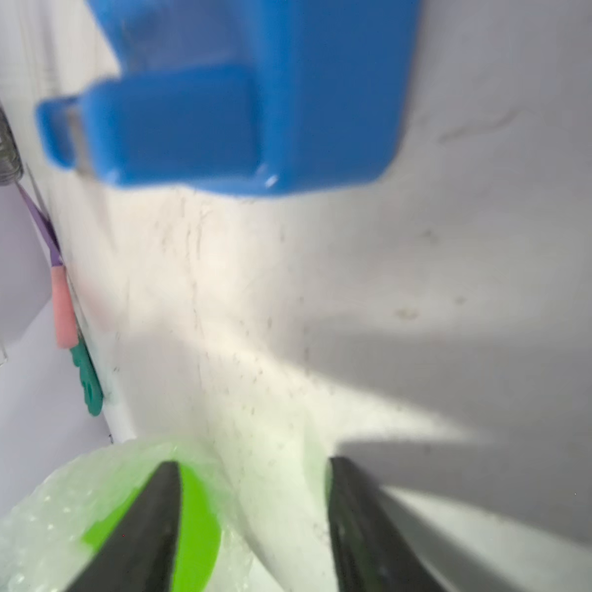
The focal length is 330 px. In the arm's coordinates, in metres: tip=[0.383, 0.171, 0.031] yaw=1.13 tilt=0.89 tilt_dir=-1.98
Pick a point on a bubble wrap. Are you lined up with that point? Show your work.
Bubble wrap: at (31, 553)
Spot straight below the gripper: (304, 437)
Error right in the picture ~ -0.062 m
Error up in the picture ~ -0.057 m
Picture right, in the arm's axes = (cos(yaw), sin(yaw)) = (cos(1.13), sin(1.13)) = (0.427, 0.904)
Picture up, in the arm's axes = (-sin(yaw), cos(yaw)) = (-0.904, 0.427)
Move = error right * picture right + error up * picture up = -0.062 * (0.427, 0.904) + (-0.057) * (-0.904, 0.427) = (0.025, -0.080) m
Target = tip + move = (0.383, 0.171) + (0.025, -0.080) = (0.408, 0.091) m
Length of the move = sqrt(0.025**2 + (-0.080)**2) = 0.084 m
Lined up (within 0.02 m)? 0.084 >= 0.02, so no
